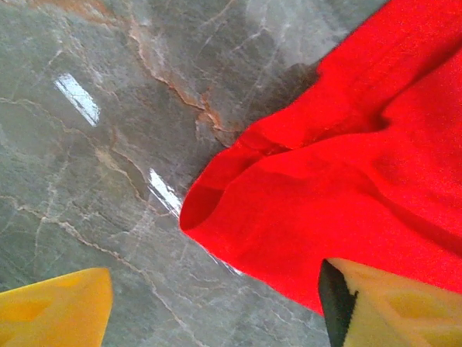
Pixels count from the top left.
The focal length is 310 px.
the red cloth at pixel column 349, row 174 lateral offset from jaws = right by 2.0 in
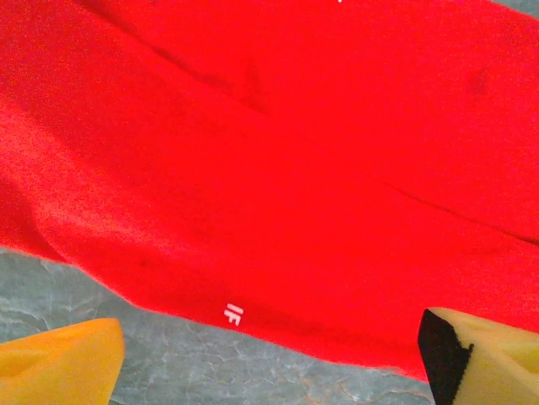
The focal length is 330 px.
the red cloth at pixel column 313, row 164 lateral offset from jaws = right by 0.9 in
